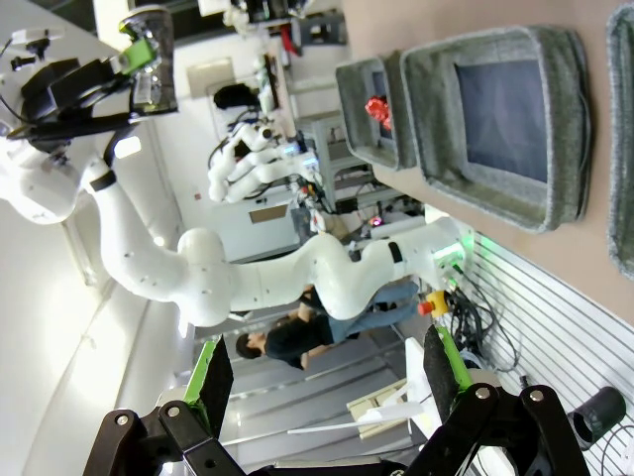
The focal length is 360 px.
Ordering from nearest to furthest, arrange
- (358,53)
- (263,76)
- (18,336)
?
(358,53) < (18,336) < (263,76)

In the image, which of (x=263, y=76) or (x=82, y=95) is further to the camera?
(x=263, y=76)

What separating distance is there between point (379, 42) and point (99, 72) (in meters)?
0.630

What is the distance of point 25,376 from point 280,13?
538.7 cm

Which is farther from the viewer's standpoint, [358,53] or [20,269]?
[20,269]

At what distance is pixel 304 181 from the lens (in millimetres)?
2522

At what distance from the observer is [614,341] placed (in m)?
0.438

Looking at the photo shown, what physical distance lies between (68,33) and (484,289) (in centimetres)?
400.4

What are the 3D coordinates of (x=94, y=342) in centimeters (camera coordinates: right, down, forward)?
(-160.0, 69.6, 222.8)

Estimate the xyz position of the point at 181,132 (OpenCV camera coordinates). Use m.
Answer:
(-2.324, -1.981, 5.813)

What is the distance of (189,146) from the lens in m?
5.910

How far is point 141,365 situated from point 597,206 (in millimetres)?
3507

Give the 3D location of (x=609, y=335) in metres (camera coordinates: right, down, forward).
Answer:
(0.494, 0.150, 0.450)

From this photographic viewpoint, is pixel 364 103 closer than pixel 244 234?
Yes

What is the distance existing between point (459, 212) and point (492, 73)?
279mm

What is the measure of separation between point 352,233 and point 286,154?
75.4cm

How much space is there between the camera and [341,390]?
4073 millimetres

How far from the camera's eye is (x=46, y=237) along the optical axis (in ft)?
6.348

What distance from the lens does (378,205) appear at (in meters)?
2.563

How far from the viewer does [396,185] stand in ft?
2.894

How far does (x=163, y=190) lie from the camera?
5427 mm

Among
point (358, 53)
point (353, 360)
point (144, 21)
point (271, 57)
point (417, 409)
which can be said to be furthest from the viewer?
point (353, 360)

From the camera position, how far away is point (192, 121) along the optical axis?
228.94 inches
